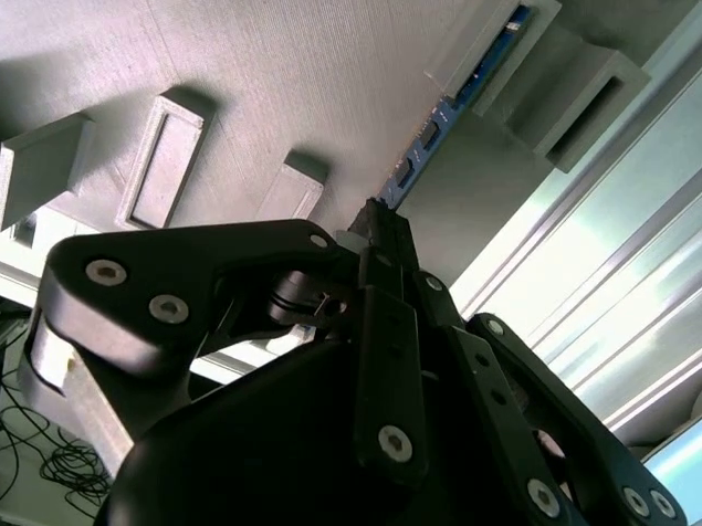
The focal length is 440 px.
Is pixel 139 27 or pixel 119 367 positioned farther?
pixel 139 27

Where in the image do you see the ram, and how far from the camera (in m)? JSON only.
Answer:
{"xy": [438, 119], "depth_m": 0.148}

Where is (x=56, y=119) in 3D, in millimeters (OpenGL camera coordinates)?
(-102, 50, -150)

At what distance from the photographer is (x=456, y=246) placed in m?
0.185

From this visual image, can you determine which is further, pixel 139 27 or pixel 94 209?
pixel 94 209

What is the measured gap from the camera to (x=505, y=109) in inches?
6.06

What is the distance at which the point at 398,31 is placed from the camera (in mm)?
142

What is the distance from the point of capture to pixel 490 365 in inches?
3.66

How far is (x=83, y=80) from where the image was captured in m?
0.153

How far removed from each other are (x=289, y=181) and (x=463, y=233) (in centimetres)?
7.5

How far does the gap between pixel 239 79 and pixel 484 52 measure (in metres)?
0.082

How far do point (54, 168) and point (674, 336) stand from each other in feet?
0.921

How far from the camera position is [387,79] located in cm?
15.0

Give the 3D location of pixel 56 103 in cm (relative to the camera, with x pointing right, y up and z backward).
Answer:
(-10.8, 5.9, -15.8)

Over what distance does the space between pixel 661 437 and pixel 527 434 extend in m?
0.238

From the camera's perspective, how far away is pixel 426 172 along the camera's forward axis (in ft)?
0.550

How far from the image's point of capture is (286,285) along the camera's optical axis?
0.349 ft

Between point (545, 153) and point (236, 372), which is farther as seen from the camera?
point (236, 372)
